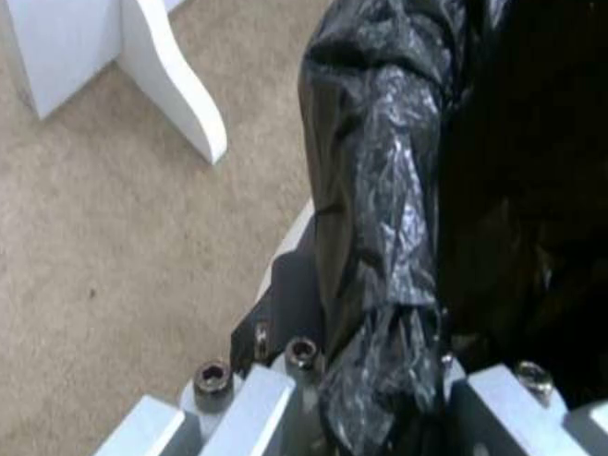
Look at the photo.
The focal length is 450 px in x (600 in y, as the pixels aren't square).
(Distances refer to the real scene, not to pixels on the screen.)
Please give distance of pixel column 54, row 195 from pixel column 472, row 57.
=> 42 cm.
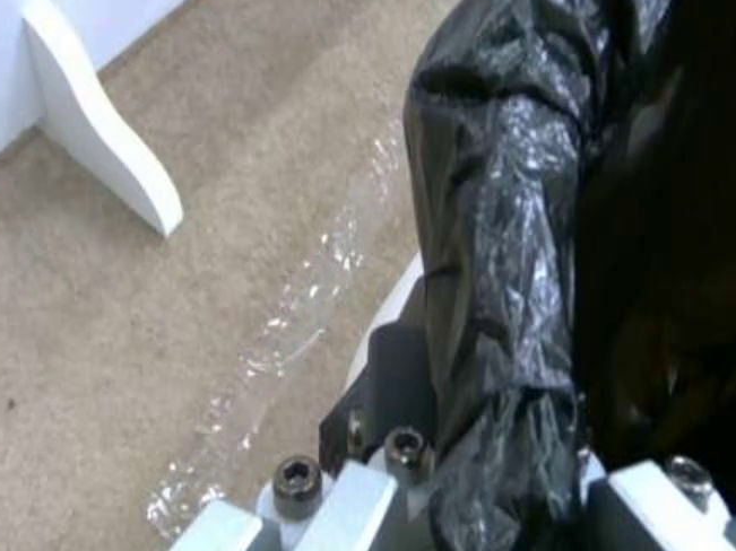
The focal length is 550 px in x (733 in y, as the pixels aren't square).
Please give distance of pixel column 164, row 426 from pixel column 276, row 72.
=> 33 cm.
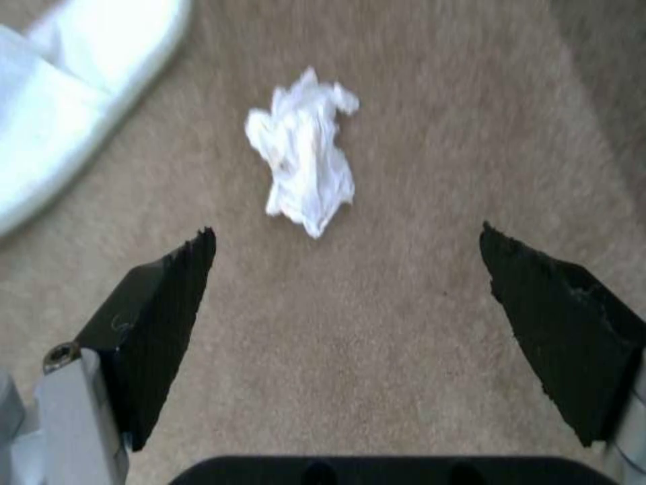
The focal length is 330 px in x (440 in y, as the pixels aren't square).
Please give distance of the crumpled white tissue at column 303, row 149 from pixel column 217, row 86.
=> 9 cm.
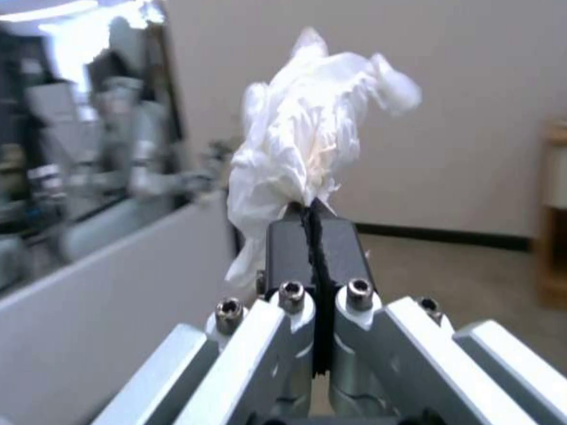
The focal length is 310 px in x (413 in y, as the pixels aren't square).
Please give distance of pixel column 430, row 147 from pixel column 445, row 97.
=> 17 cm.
